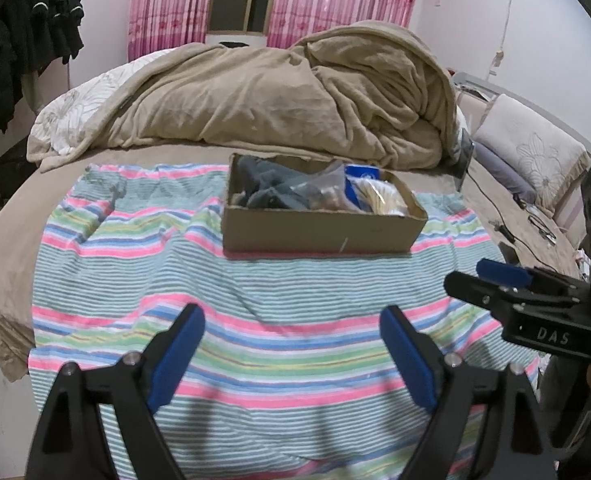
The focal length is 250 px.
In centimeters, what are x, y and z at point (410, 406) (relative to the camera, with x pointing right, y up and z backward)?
(12.6, -18.0, -20.6)

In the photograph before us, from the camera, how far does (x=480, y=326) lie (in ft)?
0.81

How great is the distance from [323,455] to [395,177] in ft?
1.27

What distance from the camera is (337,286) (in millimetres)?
280

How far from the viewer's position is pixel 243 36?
2.05 meters

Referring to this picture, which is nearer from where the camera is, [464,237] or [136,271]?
[136,271]

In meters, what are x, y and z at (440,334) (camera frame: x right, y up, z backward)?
(0.181, -0.117, -0.256)

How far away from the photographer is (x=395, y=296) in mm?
289

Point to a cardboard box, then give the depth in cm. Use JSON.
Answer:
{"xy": [320, 229], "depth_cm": 27.5}

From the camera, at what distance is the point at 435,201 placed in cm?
49.3

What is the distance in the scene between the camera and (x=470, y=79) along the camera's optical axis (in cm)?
140.1

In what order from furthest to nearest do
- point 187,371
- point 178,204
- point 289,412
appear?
point 178,204
point 289,412
point 187,371

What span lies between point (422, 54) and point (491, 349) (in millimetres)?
639

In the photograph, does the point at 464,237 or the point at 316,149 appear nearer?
the point at 464,237

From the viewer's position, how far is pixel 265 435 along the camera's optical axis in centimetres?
16.4

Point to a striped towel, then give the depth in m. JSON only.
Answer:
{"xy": [251, 305], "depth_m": 0.247}

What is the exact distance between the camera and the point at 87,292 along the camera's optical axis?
0.682 feet

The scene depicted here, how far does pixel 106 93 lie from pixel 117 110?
9.3 cm

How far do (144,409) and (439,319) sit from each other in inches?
12.79

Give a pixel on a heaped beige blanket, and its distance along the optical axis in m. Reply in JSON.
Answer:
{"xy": [292, 93], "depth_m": 0.498}
